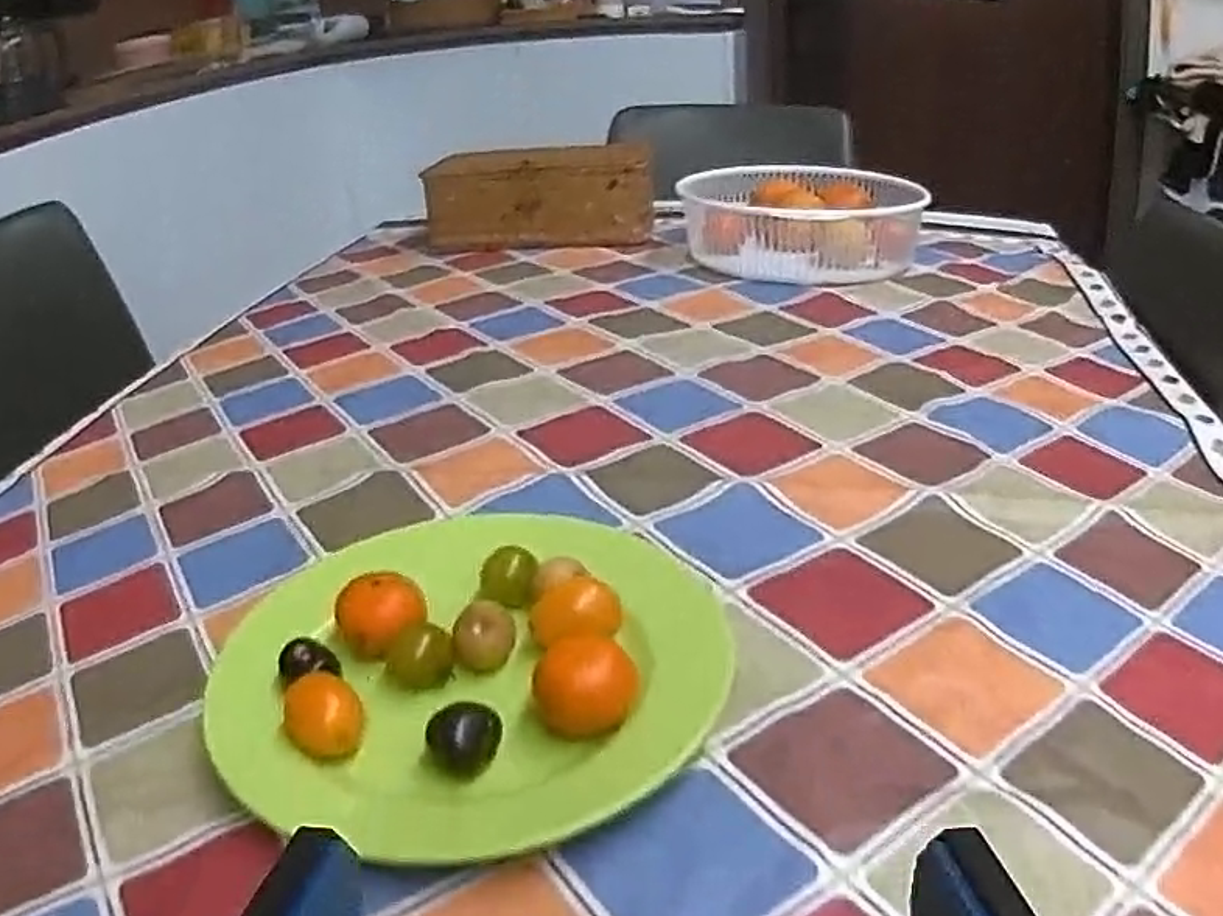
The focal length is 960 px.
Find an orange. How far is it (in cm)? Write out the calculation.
Location: (584, 689)
Opposite edges: (532, 686), (638, 686)
Size in the image = 638 - 532 = 106 px
Actual size ~ 3.9 cm
Depth = focal length * actual size / size in the image = 960 * 3.9 / 106 = 35.3 cm
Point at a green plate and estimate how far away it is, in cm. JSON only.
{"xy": [392, 801], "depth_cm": 33.4}
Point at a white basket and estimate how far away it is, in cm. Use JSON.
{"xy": [747, 240], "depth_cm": 85.4}
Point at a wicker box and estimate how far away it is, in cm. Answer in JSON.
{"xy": [540, 192], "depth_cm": 99.3}
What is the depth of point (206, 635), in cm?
44.1
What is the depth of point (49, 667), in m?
0.420
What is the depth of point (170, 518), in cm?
54.5
